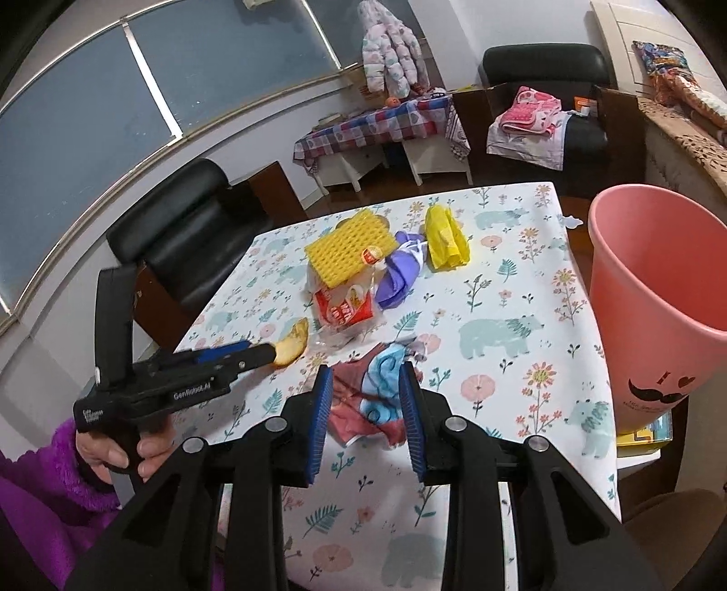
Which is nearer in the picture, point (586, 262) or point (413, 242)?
point (413, 242)

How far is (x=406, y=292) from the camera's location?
24.8cm

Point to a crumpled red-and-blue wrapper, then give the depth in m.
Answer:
[377, 395], 0.162 m

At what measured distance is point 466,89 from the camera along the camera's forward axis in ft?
3.682

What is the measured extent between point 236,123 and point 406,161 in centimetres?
130.8

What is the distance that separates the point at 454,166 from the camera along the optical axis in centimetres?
139.2

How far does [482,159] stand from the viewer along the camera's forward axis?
46.84 inches

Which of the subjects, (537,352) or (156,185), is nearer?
(537,352)

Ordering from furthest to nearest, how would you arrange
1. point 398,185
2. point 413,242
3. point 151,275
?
1. point 398,185
2. point 151,275
3. point 413,242

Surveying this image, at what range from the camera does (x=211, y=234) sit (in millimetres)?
1307

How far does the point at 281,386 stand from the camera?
0.238 m

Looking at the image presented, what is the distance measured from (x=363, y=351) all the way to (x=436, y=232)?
0.143m

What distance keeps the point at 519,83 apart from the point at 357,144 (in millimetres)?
1101

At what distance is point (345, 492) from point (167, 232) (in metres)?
1.557

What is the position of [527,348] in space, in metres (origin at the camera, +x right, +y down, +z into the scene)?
(0.116, 0.034, 0.174)

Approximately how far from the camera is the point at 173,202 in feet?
3.971

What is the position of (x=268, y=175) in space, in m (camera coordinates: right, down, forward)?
(-0.416, -0.536, 1.074)

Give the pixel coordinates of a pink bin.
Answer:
(654, 290)

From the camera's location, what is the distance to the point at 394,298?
0.835 ft
